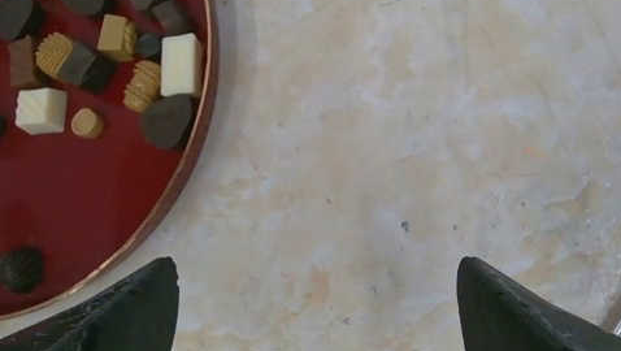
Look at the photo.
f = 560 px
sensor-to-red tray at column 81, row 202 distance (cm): 35.4
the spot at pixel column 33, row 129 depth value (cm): 36.7
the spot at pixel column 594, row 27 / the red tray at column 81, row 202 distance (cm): 31.2
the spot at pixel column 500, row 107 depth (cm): 29.2
